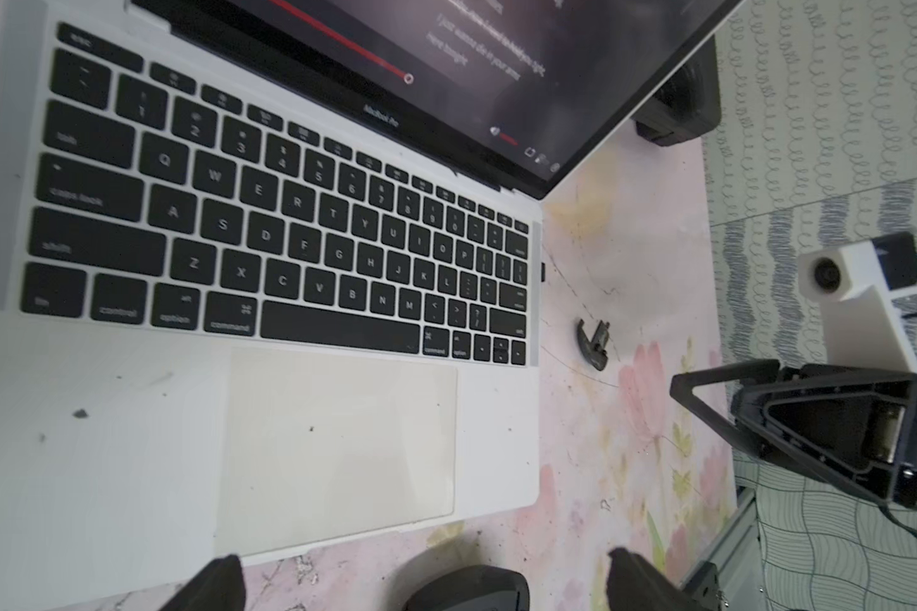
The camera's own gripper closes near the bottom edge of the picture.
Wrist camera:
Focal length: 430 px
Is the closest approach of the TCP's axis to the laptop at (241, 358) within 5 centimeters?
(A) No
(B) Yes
A
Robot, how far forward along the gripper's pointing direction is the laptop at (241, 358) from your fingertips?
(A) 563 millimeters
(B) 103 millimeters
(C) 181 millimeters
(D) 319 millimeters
B
